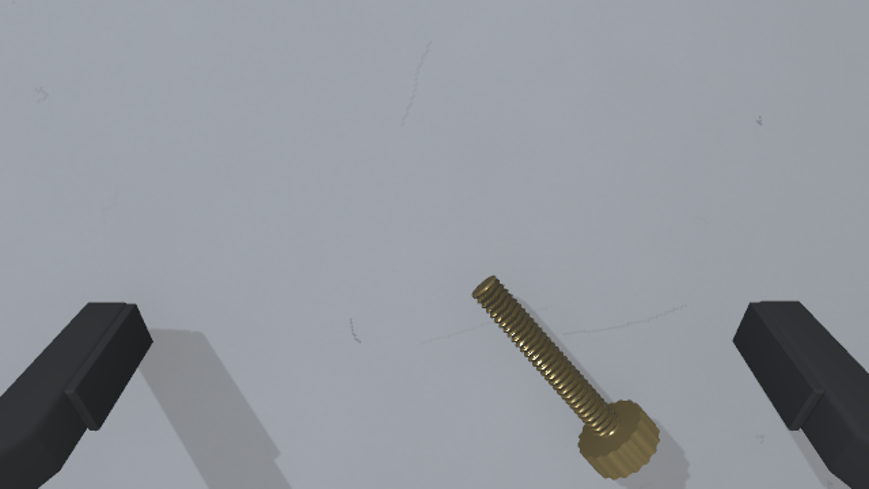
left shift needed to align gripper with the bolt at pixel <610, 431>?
No
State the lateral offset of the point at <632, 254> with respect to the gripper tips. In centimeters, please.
3.9 cm to the right, more or less.
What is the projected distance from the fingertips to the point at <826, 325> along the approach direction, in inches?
0.5 in ahead.
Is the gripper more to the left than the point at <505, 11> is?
Yes
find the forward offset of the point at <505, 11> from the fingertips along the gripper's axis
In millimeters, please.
Roughly 41 mm.
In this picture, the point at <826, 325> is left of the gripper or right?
From what I can see, right.
